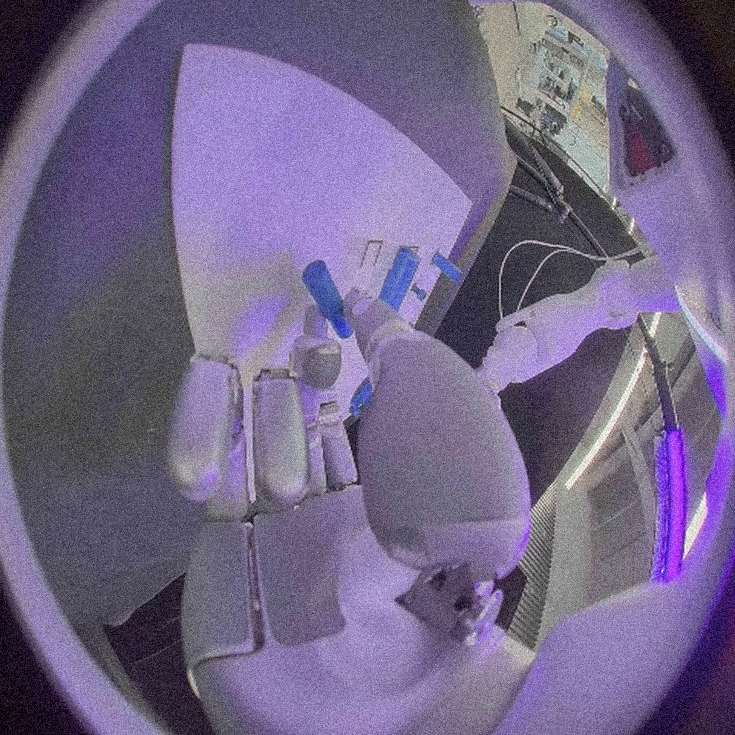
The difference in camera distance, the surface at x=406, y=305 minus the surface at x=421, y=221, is ten centimetres.
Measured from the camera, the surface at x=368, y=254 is fifteen centimetres away.
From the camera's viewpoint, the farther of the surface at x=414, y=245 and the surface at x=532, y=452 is the surface at x=532, y=452.
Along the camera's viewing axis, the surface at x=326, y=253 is thirteen centimetres out.
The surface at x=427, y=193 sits seventeen centimetres from the camera.
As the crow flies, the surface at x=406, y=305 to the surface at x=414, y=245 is nine centimetres.
